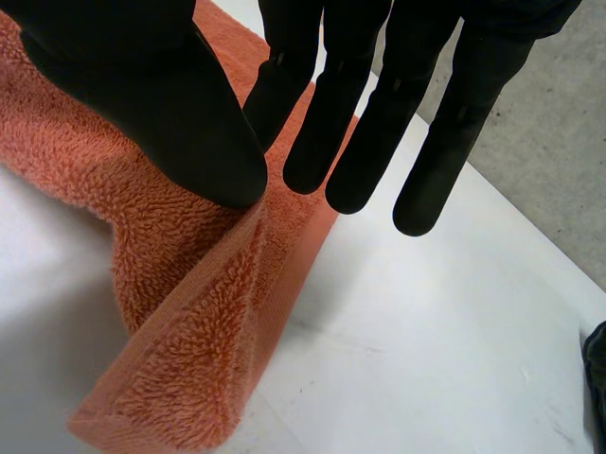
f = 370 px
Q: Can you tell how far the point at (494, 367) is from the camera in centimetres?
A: 25.3 centimetres
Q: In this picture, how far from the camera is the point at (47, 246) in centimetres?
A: 14.2 centimetres
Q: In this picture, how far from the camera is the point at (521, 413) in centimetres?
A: 23.6 centimetres
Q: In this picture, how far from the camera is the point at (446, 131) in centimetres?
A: 12.3 centimetres
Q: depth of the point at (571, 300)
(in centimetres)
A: 42.9 centimetres
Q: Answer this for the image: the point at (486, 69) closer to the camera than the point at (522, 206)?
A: yep
